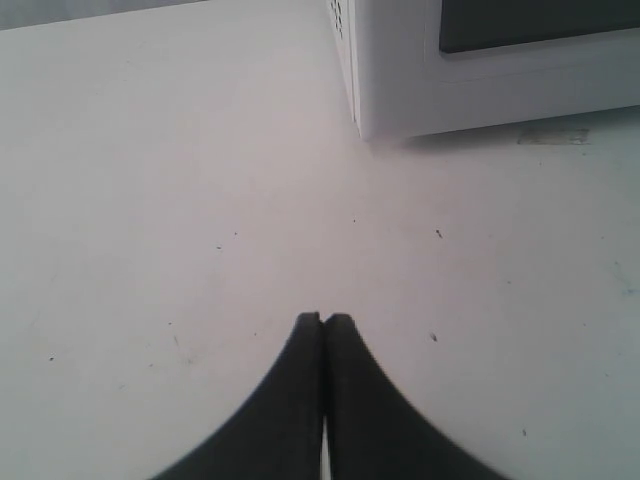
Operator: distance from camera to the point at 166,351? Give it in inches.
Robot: About 11 inches.
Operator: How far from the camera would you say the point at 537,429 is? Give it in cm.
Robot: About 22 centimetres.
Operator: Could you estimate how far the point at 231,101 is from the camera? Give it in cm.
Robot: About 46 centimetres.
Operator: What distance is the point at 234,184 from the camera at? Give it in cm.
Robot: About 37 centimetres.
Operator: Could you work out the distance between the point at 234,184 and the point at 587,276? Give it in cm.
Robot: About 24 centimetres.
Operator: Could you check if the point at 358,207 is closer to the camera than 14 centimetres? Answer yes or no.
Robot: No.
